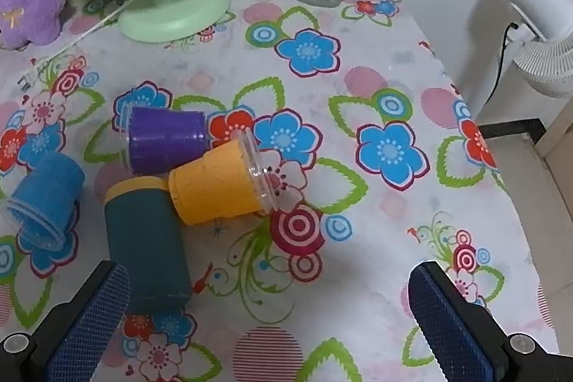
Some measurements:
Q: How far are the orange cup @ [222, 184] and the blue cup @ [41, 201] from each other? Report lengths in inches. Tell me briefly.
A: That's roughly 6.8 inches.
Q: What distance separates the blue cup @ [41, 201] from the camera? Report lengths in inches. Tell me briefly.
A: Depth: 11.6 inches.
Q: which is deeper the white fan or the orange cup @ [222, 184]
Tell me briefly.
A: It would be the white fan.
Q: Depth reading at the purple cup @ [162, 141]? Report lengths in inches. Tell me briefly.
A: I'd estimate 13.0 inches.
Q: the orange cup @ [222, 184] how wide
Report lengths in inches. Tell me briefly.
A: Approximately 3.2 inches.
